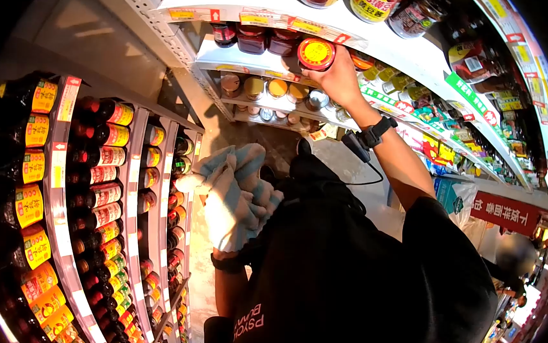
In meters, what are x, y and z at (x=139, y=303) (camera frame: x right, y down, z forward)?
(-0.599, 0.569, 0.575)

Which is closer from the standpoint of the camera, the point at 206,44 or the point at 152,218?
the point at 206,44

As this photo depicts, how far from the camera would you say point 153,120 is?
77.4 cm

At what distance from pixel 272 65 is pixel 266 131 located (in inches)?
33.57

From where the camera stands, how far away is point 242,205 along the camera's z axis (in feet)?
1.093

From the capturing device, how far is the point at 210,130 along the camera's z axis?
4.348 feet

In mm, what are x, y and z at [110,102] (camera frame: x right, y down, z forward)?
(-446, -203, 383)

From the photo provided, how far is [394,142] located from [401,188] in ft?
0.277

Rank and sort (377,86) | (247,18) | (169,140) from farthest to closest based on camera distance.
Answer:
(169,140) > (377,86) > (247,18)

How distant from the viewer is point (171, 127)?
2.691 ft

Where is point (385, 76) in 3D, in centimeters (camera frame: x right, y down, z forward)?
(30.1, -26.4, 43.2)

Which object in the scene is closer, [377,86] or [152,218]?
[377,86]

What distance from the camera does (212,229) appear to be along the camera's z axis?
1.056ft

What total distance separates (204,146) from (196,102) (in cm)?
35.3

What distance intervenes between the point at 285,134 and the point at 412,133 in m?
0.811

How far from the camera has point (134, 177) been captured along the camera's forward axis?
56.0cm

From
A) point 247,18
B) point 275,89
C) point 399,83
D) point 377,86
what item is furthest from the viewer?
point 275,89

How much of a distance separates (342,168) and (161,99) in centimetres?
146.5

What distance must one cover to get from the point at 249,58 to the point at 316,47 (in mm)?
216

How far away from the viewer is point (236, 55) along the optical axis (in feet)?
1.507

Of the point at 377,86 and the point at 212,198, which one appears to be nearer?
the point at 212,198

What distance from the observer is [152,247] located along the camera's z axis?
843mm

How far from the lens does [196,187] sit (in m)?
0.328
